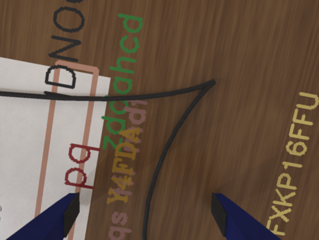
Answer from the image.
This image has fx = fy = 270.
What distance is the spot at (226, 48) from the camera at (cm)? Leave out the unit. 16.1
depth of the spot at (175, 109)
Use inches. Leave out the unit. 6.5
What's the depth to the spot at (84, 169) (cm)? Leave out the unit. 16.9
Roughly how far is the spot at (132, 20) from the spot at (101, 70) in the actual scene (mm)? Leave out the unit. 35
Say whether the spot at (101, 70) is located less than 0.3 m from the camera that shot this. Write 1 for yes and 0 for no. 1
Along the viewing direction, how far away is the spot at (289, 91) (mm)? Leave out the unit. 165
